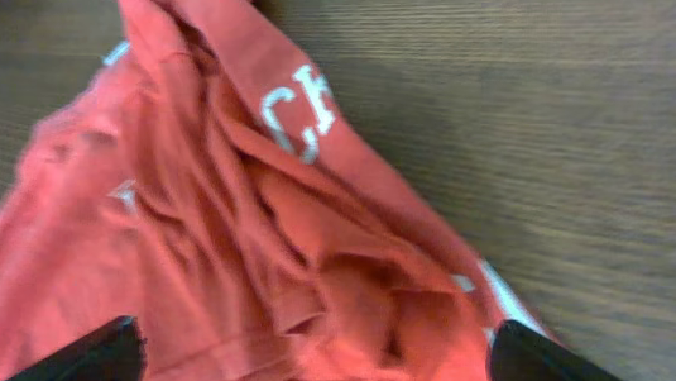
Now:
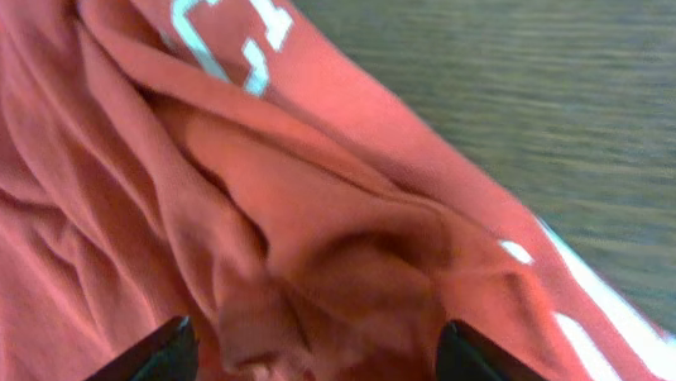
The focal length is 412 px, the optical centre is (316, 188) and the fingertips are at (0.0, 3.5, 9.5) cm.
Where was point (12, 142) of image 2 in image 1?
[160, 176]
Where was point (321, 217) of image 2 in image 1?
[336, 245]
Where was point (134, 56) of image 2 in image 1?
[237, 131]
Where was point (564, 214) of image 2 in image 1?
[516, 262]
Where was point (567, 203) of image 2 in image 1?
[520, 254]
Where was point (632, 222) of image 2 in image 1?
[567, 273]
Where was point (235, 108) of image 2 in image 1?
[294, 170]
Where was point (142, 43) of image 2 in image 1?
[242, 123]
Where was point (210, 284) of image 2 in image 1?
[268, 281]
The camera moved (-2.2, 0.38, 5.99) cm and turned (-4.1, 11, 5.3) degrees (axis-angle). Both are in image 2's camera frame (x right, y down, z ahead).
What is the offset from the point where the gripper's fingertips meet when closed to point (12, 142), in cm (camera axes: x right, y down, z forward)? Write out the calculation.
Match in image 1: (160, 176)
Lens distortion: too large to triangulate
Depth ≈ 13.1 cm
Right of the camera = (x - centre x) × depth / focal length = (12 - 316) × 13.1 / 412 = -9.7 cm
Down from the camera = (y - centre y) × depth / focal length = (142 - 188) × 13.1 / 412 = -1.5 cm
From the fingertips = (right, down, depth) - fingertips = (-9.7, -1.5, 13.1) - (0.0, 3.5, 9.5) = (-9.7, -5.0, 3.6) cm
If I closed now, would that point be between the fingertips? no
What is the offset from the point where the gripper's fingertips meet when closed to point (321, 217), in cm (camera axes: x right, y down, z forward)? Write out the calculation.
Match in image 1: (336, 245)
Lens distortion: small
Without the rotation = (336, 245) rotated by (4.1, -11, -5.3) degrees = (261, 217)
Parallax in x = 261 - 321 = -60 px
Pixels from centre = 261 - 316 = -55 px
Depth = (focal length × move right - pixels from centre × move ahead) / parallax = (412 × (-2.2) - (-55) × 5.99) / (-60) = (-906.4 - (-329.45)) / (-60) = -576.95 / (-60) = 9.6 cm
Right of the camera = (x - centre x) × depth / focal length = (321 - 316) × 9.6 / 412 = 0.1 cm
Down from the camera = (y - centre y) × depth / focal length = (217 - 188) × 9.6 / 412 = 0.7 cm
From the fingertips = (right, down, depth) - fingertips = (0.1, 0.7, 9.6) - (0.0, 3.5, 9.5) = (0.1, -2.8, 0.1) cm
If I closed now, would that point be between the fingertips? no
